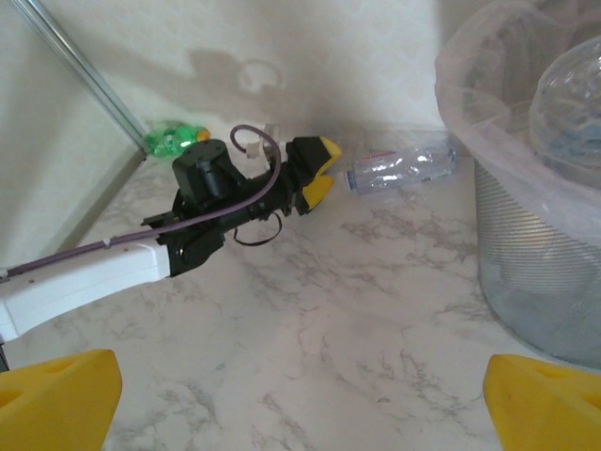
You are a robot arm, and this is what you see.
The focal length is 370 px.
The bin near (535, 235) vs the green bottle near (174, 139): is the first one farther from the camera? Write 1 for yes and 0 for no.
Answer: 0
Between pixel (46, 308) and pixel (206, 54), which is at greater depth?
Answer: pixel (206, 54)
Is pixel (379, 262) or is pixel (367, 388) the farther one from the camera?
Answer: pixel (379, 262)
Tell me the distance from the viewpoint to pixel (285, 79). Use inches. No need to be exact. Digits only.
Answer: 24
So how far away from us is pixel (328, 263) in this picture in inches? No need to be exact. Digits only.
Answer: 22
How far is pixel (61, 46) from me, looking through this camera in inches? No need to be exact. Digits only.
Answer: 29
need distance the bin near (535, 235) to the green bottle near (174, 139)
Use inches. No need to be exact. Digits only.
Answer: 29
